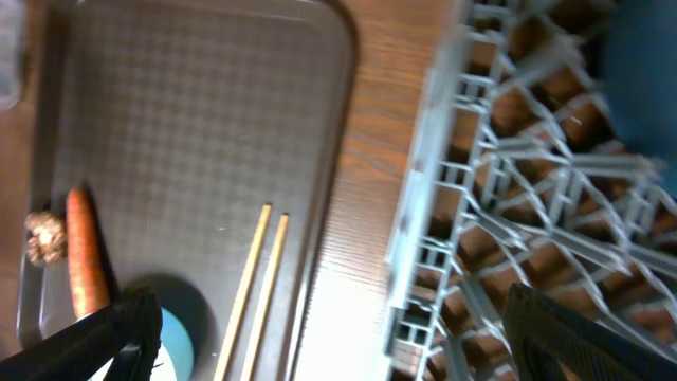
For the fingers to point straight at the black tray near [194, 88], how much horizontal and vertical travel is needed (inches)?
Answer:
left 5 inches; up 1 inch
how far do the fingers have to go forward to get to the black tray
Use inches.
Answer:
10 inches
How far to the left or right of where the gripper is pointing is the orange carrot-like stick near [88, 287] (inches)?
Answer:
left 9 inches
How far does the hand need to go straight ahead to be even with the chopstick near [259, 234] (inches)?
Answer:
8 inches
How far do I need to slide sideways to line up with the chopstick near [259, 234] (inches)?
Answer:
left 3 inches
